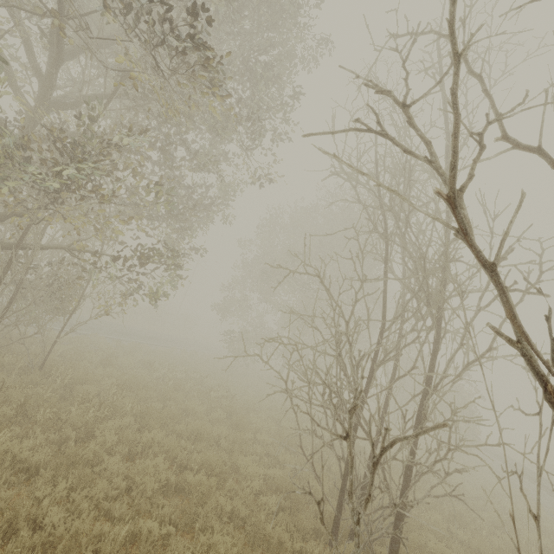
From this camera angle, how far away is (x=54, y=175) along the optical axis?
20.2ft

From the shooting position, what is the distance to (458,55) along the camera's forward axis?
5.73 ft

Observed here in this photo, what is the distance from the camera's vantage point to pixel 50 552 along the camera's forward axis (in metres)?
3.77

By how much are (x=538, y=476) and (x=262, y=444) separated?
861 cm

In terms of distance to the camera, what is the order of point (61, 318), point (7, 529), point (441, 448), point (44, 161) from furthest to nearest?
point (61, 318), point (441, 448), point (44, 161), point (7, 529)

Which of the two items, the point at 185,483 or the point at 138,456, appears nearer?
the point at 185,483

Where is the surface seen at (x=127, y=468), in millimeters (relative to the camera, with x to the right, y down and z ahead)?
(-3009, 3864, 5582)

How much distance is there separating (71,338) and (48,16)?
12613 mm

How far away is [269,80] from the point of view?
920cm

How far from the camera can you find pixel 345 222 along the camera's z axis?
66.5 feet

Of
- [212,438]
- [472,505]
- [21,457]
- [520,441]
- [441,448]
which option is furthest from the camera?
[520,441]

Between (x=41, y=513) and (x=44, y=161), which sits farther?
(x=44, y=161)

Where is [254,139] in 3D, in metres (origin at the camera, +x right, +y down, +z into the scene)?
(-0.69, -4.29, 8.66)

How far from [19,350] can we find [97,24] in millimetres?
11173

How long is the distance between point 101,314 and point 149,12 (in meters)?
8.97

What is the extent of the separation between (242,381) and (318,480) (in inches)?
544

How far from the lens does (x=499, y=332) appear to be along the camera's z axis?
5.71ft

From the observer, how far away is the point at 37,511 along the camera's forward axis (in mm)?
3975

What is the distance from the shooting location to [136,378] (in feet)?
35.5

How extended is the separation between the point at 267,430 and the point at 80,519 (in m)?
7.80

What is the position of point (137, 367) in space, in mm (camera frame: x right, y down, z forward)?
(-6876, 4449, 13625)

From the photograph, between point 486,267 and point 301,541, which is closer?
point 486,267

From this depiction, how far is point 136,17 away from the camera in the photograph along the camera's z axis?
15.4 ft
